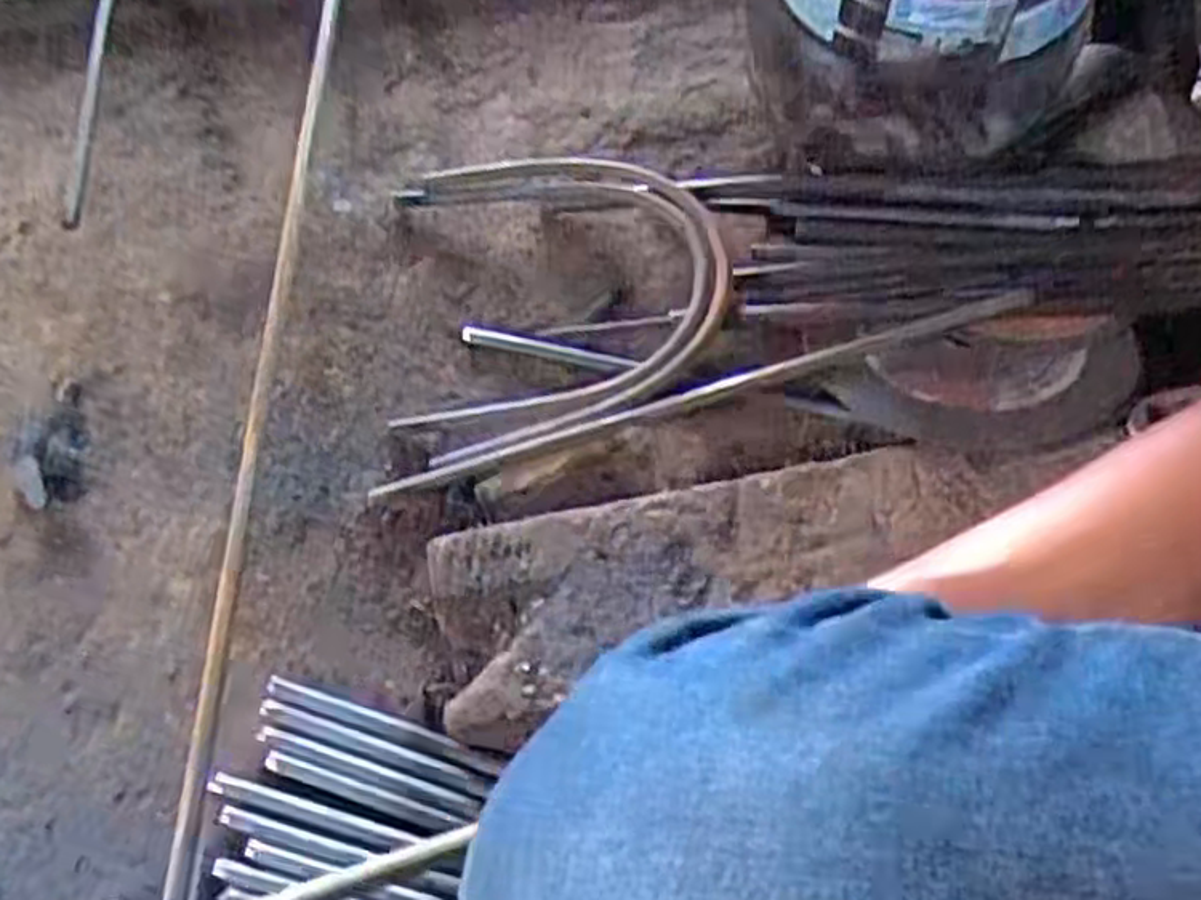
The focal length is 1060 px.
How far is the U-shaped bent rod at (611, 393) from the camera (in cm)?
76.4
